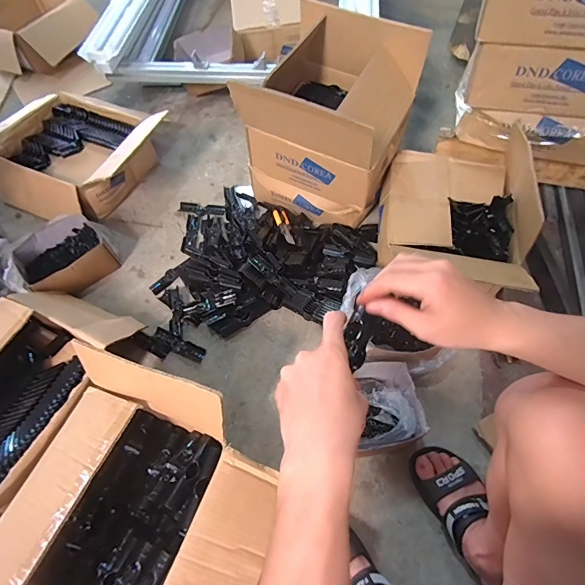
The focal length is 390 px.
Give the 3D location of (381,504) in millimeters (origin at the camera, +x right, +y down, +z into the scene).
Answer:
(166, 395, 713)

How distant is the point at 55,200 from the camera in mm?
1019

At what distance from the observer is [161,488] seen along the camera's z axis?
669 mm

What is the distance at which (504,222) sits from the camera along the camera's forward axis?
0.879 m

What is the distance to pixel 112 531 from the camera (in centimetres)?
66.8

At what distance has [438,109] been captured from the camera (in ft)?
4.266

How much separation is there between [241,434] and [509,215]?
0.759 m

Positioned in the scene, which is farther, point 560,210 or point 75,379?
point 560,210

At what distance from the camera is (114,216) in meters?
1.095

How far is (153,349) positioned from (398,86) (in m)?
0.818

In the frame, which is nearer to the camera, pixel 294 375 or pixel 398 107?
pixel 294 375

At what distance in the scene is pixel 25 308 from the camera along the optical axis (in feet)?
2.513

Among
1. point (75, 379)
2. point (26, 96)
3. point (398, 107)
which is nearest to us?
point (75, 379)

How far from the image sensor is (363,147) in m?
0.732

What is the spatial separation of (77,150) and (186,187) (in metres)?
0.320

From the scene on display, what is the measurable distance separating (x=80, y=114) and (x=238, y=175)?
19.63 inches

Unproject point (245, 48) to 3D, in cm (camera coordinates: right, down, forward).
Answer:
(-15.7, -81.5, 132.1)

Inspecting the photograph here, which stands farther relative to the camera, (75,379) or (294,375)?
(75,379)

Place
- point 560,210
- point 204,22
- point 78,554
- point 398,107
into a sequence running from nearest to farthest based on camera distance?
point 78,554 < point 398,107 < point 560,210 < point 204,22

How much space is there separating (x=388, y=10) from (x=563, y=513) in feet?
6.118

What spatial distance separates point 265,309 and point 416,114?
854mm

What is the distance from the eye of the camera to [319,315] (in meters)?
0.881

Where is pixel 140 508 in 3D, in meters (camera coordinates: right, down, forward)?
(-0.272, 0.388, 0.690)
